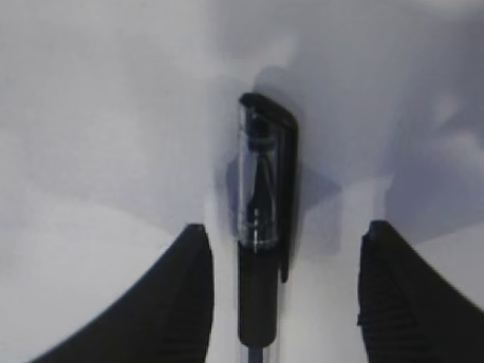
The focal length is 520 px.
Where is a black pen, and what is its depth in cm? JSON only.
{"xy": [268, 128], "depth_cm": 11.3}
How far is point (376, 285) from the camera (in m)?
0.10
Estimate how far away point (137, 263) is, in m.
0.14
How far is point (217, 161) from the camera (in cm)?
12.5
